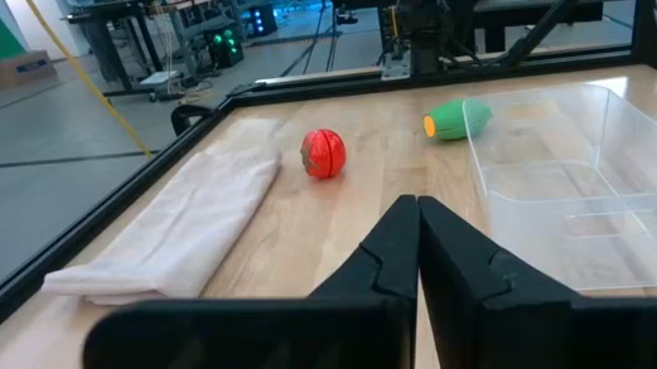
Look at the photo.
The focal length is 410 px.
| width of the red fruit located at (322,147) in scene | 47mm |
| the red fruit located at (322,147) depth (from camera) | 444mm |
